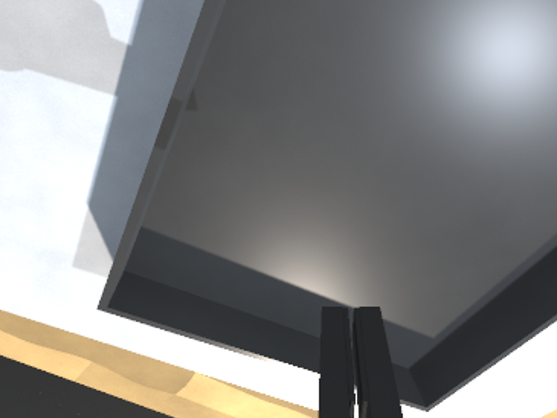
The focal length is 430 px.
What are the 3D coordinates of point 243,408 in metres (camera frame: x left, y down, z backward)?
(0.031, 0.178, -0.375)

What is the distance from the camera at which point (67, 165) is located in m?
0.237

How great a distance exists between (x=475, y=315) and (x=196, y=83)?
229 millimetres

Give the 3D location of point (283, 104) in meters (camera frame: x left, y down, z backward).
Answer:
(-0.003, -0.048, -0.207)

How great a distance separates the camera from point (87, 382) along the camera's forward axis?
36.0cm

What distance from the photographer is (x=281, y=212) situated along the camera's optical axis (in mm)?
243

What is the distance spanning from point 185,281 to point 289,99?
137 mm

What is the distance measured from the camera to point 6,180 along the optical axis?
0.805 feet

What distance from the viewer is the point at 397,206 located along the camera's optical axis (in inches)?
9.27

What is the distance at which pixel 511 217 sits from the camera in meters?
0.235

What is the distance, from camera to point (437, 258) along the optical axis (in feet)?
0.839

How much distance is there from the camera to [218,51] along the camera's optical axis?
19.5 centimetres
